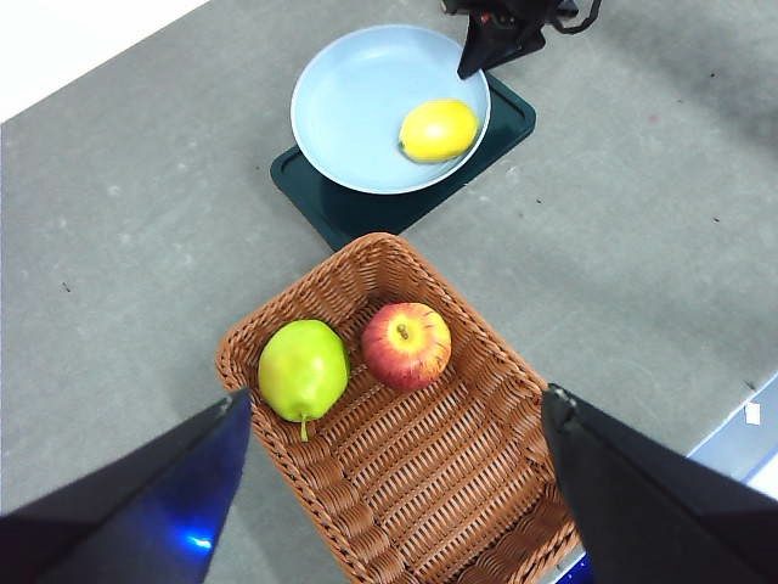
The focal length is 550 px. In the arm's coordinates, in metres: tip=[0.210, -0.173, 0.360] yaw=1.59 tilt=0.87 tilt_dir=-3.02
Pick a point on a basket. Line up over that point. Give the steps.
Basket: at (486, 403)
Where the gripper would land: (453, 538)
Gap right in the picture ≈ 0.035 m
Gap up in the picture ≈ 0.105 m
Picture right, in the arm's axes = (cos(yaw), sin(yaw)) = (cos(1.59), sin(1.59)) = (-0.019, 1.000)
Picture up, in the arm's axes = (-sin(yaw), cos(yaw)) = (-1.000, -0.019)
Move = gap right × picture right + gap up × picture up = 0.035 × (-0.019, 1.000) + 0.105 × (-1.000, -0.019) = (-0.106, 0.033) m
Target = tip + move = (0.210, -0.173) + (-0.106, 0.033) = (0.104, -0.140) m
Distance to move = √((-0.106)² + 0.033²) = 0.111 m
Lined up already (within 0.02 m)? 0.111 ≥ 0.02, so no
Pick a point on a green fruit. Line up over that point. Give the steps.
Green fruit: at (302, 369)
Where the gripper would land: (453, 538)
Gap right in the picture ≈ -0.109 m
Gap up in the picture ≈ 0.117 m
Picture right, in the arm's axes = (cos(yaw), sin(yaw)) = (cos(1.59), sin(1.59)) = (-0.019, 1.000)
Picture up, in the arm's axes = (-sin(yaw), cos(yaw)) = (-1.000, -0.019)
Move = gap right × picture right + gap up × picture up = -0.109 × (-0.019, 1.000) + 0.117 × (-1.000, -0.019) = (-0.115, -0.111) m
Target = tip + move = (0.210, -0.173) + (-0.115, -0.111) = (0.095, -0.284) m
Distance to move = √((-0.115)² + (-0.111)²) = 0.160 m
Lined up already (within 0.02 m)? 0.160 ≥ 0.02, so no
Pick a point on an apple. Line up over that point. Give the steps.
Apple: at (407, 344)
Where the gripper would land: (453, 538)
Gap right in the picture ≈ -0.025 m
Gap up in the picture ≈ 0.135 m
Picture right, in the arm's axes = (cos(yaw), sin(yaw)) = (cos(1.59), sin(1.59)) = (-0.019, 1.000)
Picture up, in the arm's axes = (-sin(yaw), cos(yaw)) = (-1.000, -0.019)
Move = gap right × picture right + gap up × picture up = -0.025 × (-0.019, 1.000) + 0.135 × (-1.000, -0.019) = (-0.135, -0.028) m
Target = tip + move = (0.210, -0.173) + (-0.135, -0.028) = (0.075, -0.201) m
Distance to move = √((-0.135)² + (-0.028)²) = 0.138 m
Lined up already (within 0.02 m)? 0.138 ≥ 0.02, so no
